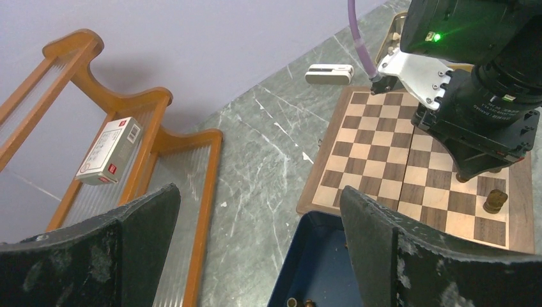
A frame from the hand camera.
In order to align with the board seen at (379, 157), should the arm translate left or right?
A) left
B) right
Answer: B
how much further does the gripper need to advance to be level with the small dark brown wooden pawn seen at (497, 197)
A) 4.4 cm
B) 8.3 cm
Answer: B
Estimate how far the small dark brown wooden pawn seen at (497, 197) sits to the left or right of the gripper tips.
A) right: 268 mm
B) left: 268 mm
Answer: A
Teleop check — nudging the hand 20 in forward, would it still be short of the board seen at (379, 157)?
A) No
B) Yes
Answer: A
